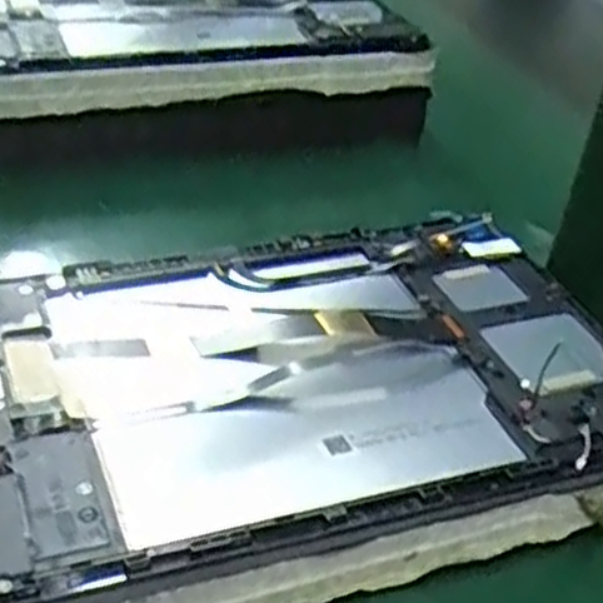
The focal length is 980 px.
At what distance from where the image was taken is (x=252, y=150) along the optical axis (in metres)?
0.546

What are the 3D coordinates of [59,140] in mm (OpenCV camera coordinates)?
(-123, -82, 495)

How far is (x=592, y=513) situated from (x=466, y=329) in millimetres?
84

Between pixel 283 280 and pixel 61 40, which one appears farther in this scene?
pixel 61 40

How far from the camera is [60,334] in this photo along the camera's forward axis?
0.348 meters

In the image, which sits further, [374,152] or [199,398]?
[374,152]

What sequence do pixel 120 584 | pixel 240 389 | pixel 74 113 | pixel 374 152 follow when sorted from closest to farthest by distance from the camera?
pixel 120 584 < pixel 240 389 < pixel 74 113 < pixel 374 152

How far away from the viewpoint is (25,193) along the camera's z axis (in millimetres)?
491

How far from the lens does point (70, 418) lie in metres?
0.309

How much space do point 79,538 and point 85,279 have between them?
133mm

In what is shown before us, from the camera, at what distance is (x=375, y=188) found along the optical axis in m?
0.587

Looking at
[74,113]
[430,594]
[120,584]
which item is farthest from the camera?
[74,113]

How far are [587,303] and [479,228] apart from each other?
0.059m

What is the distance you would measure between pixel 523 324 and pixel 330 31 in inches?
9.88

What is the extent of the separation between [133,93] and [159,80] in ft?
0.049

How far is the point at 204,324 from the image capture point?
357 millimetres

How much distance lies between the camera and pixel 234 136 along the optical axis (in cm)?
53.8

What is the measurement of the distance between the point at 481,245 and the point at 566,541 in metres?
0.139

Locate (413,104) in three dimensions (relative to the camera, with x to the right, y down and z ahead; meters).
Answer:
(0.064, -0.112, 0.566)

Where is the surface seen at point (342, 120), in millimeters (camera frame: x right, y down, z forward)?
(23, -101, 556)

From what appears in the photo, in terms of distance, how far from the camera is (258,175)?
555mm

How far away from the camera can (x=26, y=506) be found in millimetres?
273

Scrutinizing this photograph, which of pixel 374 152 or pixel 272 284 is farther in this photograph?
pixel 374 152
